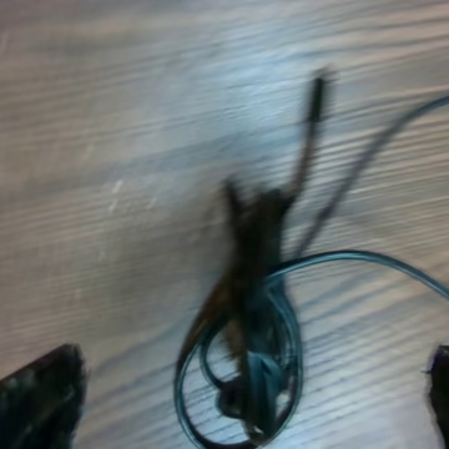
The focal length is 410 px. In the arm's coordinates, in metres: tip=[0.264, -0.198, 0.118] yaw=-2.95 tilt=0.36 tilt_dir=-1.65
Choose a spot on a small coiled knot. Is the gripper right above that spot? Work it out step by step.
Small coiled knot: at (260, 311)
Where the gripper would land: (237, 261)
Gap right in the image ~ 0.012 m
Gap up in the image ~ -0.025 m
Image right, in the arm's axes = (cos(yaw), sin(yaw)) = (cos(-2.95), sin(-2.95)) = (-0.982, -0.190)
Image up, in the arm's axes = (-sin(yaw), cos(yaw)) = (0.190, -0.982)
Move = gap right * image right + gap up * image up = 0.012 * (-0.982, -0.190) + (-0.025) * (0.190, -0.982) = (-0.017, 0.022) m
New position = tip + move = (0.264, -0.198) + (-0.017, 0.022) = (0.247, -0.176) m
Length of the move = sqrt((-0.017)**2 + 0.022**2) = 0.028 m
Lined up (within 0.02 m)? 0.028 >= 0.02, so no
